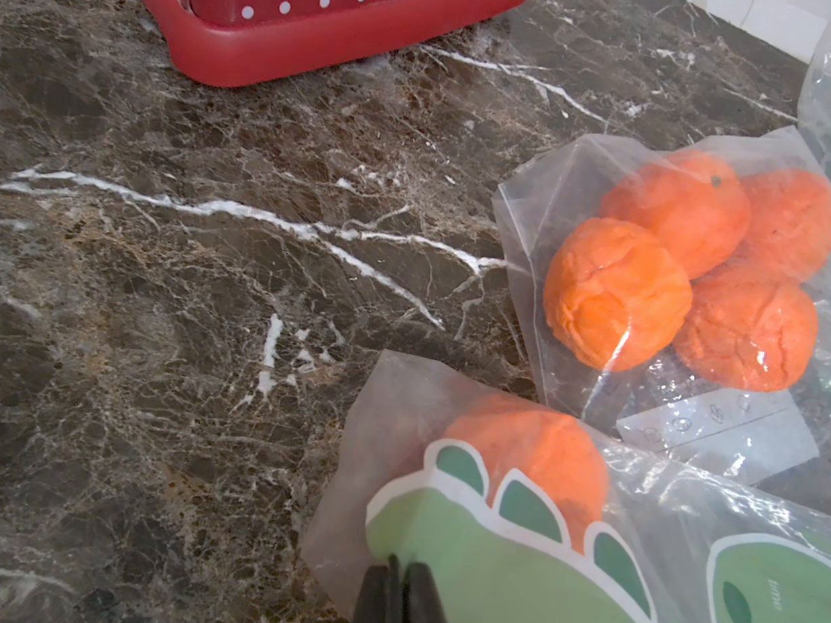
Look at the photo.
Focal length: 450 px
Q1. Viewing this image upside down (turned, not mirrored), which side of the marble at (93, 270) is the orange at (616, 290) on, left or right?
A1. left

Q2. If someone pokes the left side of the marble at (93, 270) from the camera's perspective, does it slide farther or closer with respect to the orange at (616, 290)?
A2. closer

